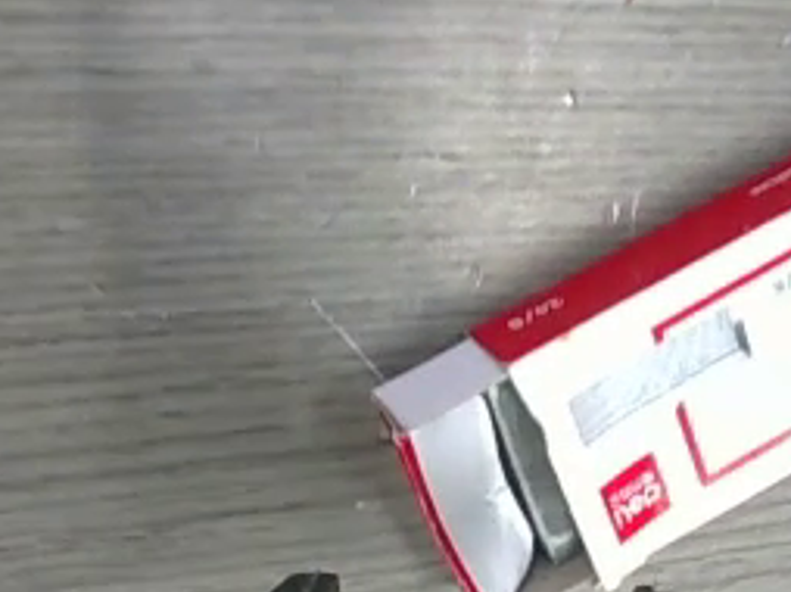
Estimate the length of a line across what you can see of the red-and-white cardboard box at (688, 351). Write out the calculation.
True span ~ 4.0 cm
Edge pixels: (629, 243), (762, 486)
Apparent span = sqrt((762 - 629)**2 + (486 - 243)**2) = 277 px
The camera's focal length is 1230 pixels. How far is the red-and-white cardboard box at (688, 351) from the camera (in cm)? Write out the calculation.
Depth = focal length * true span / apparent span = 1230 * 4.0 / 277 = 17.8 cm
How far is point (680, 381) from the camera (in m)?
0.163
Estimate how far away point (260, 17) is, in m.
0.141
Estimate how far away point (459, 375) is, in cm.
15.9
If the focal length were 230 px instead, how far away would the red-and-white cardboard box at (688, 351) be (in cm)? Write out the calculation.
Depth = focal length * true span / apparent span = 230 * 4.0 / 277 = 3.3 cm
